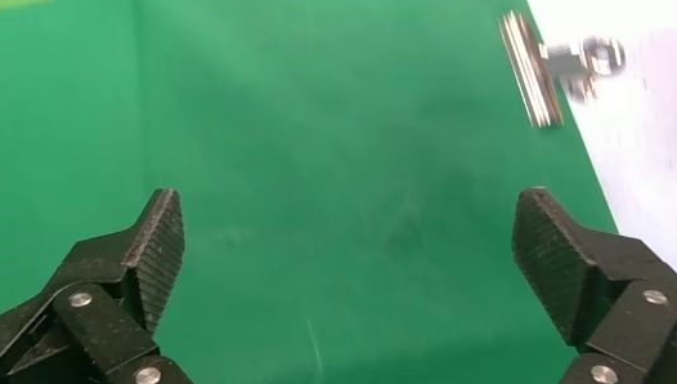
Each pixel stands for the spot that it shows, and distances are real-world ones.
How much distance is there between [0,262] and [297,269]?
0.158 meters

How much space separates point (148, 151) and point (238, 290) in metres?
0.098

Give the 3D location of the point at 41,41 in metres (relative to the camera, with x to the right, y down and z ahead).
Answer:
(-0.184, -0.093, 0.338)

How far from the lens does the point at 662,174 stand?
32.5cm

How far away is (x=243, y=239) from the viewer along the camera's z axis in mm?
296

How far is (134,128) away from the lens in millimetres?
321

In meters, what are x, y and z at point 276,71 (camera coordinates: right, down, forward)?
(-0.037, -0.072, 0.333)

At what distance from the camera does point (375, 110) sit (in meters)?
0.325

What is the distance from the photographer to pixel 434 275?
291mm

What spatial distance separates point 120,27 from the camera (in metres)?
0.343

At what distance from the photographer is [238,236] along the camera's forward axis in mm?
296

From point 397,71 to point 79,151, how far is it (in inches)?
7.51

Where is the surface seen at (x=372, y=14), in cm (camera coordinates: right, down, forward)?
(2.1, -11.1, 35.0)

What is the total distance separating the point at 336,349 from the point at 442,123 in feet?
0.456

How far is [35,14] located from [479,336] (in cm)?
32.5

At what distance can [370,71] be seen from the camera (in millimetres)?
334

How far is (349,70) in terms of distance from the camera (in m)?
0.334

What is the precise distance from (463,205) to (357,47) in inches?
4.57
